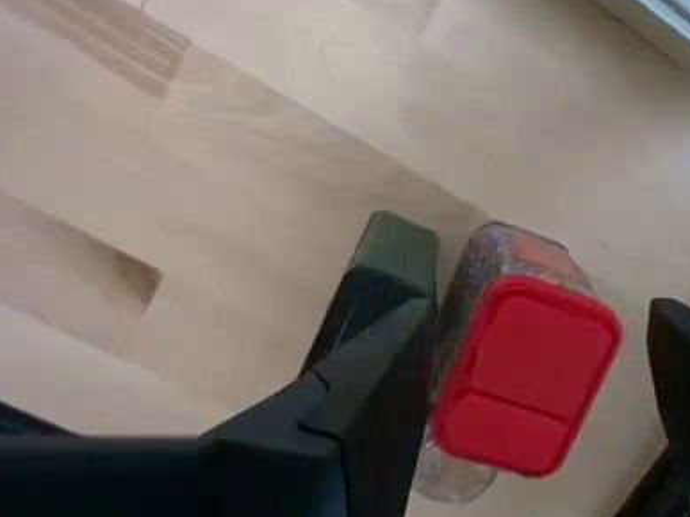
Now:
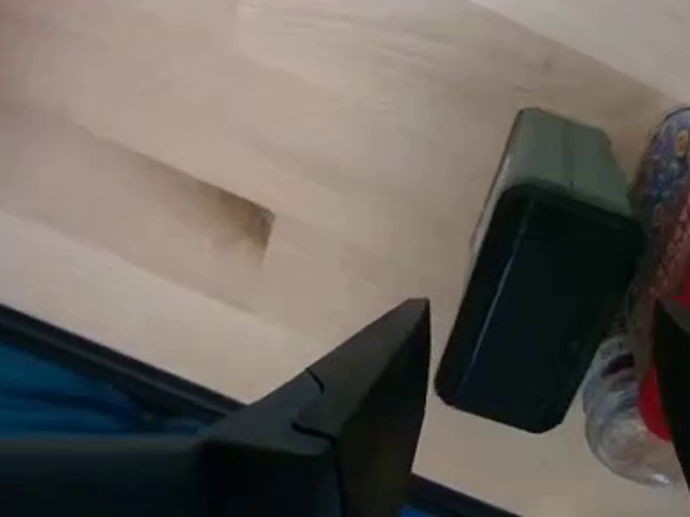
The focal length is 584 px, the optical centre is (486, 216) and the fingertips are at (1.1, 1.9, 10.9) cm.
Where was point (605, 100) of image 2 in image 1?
[438, 211]
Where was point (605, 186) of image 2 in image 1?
[419, 273]
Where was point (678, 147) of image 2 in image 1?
[482, 250]
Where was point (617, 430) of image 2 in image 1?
[425, 456]
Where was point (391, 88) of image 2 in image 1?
[276, 185]
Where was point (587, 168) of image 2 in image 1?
[411, 260]
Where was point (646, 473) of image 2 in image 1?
[441, 491]
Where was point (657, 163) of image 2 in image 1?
[470, 260]
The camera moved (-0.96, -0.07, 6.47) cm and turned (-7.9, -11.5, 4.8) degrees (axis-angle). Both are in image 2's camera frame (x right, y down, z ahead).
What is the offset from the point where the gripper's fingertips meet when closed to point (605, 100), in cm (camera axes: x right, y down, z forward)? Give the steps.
In image 1: (438, 211)
Lens distortion: small
Without the rotation = (438, 211) rotated by (7.9, 11.5, -4.8) degrees = (552, 129)
Shift in x = 552 - 605 = -53 px
Pixels from centre = 552 - 486 = 66 px
Depth = (focal length * move right - pixels from centre * move ahead) / shift = (584 * (-0.96) - 66 * 6.47) / (-53) = (-560.64 - 427.02) / (-53) = -987.66 / (-53) = 18.6 cm
Right of the camera = (x - centre x) * depth / focal length = (605 - 486) * 18.6 / 584 = 3.8 cm
Down from the camera = (y - centre y) * depth / focal length = (100 - 216) * 18.6 / 584 = -3.7 cm
Offset = (right, down, depth) - fingertips = (3.8, -3.7, 18.6) - (1.1, 1.9, 10.9) = (2.7, -5.6, 7.7) cm
Between the fingers? no
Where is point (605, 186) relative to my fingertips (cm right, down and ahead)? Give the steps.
In image 1: (419, 273)
Lens distortion: small
Without the rotation = (419, 273) rotated by (7.9, 11.5, -4.8) degrees = (538, 193)
Shift in x = 538 - 605 = -67 px
Pixels from centre = 538 - 486 = 52 px
Depth = (focal length * move right - pixels from centre * move ahead) / shift = (584 * (-0.96) - 52 * 6.47) / (-67) = (-560.64 - 336.44) / (-67) = -897.08 / (-67) = 13.4 cm
Right of the camera = (x - centre x) * depth / focal length = (605 - 486) * 13.4 / 584 = 2.7 cm
Down from the camera = (y - centre y) * depth / focal length = (186 - 216) * 13.4 / 584 = -0.7 cm
Offset = (right, down, depth) - fingertips = (2.7, -0.7, 13.4) - (1.1, 1.9, 10.9) = (1.6, -2.6, 2.5) cm
Between the fingers? no
